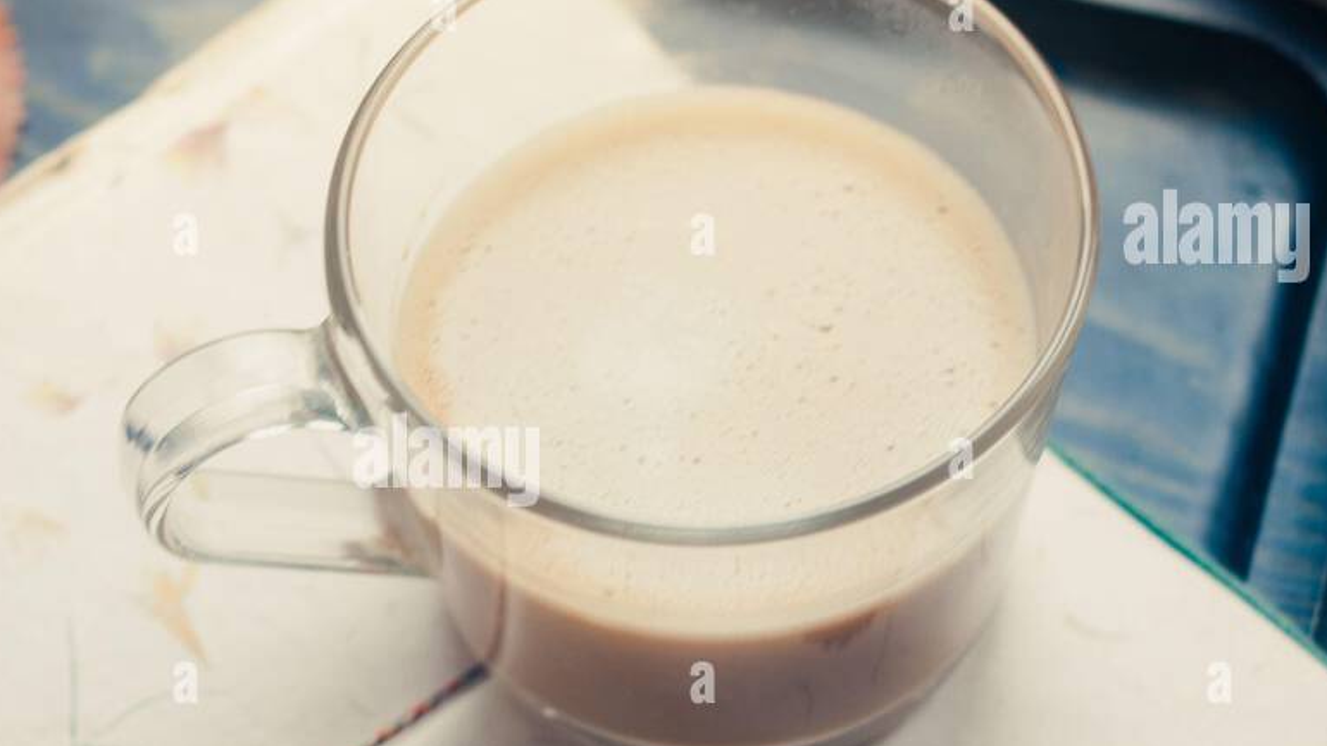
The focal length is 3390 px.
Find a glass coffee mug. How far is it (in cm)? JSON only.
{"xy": [595, 569], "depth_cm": 38.3}
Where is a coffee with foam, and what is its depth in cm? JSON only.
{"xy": [721, 409], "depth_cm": 39.2}
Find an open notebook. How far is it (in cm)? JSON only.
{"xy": [369, 727], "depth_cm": 42.3}
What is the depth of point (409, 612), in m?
0.43
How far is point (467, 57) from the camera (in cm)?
41.2
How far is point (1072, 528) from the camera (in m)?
0.43
